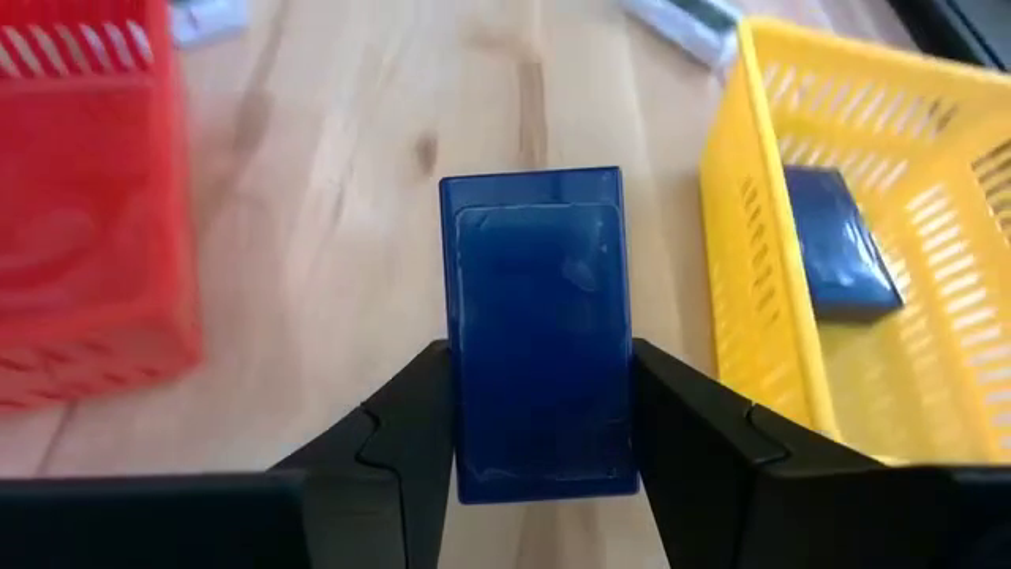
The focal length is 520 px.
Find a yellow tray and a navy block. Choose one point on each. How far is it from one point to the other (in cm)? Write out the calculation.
Yellow tray: pixel (766, 301), depth ≈ 13.4 cm
Navy block: pixel (537, 332), depth ≈ 9.3 cm
Gap in the image plane ≈ 6.3 cm
Depth gap = 13.4 − 9.3 = 4.1 cm
Distance = √(gap in the image plane² + depth gap²) = √(6.3² + 4.1²) = 7.5 cm
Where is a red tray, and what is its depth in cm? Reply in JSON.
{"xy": [87, 206], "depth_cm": 16.1}
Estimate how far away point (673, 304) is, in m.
0.180
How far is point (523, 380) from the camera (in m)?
0.094
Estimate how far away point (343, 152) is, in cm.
19.3
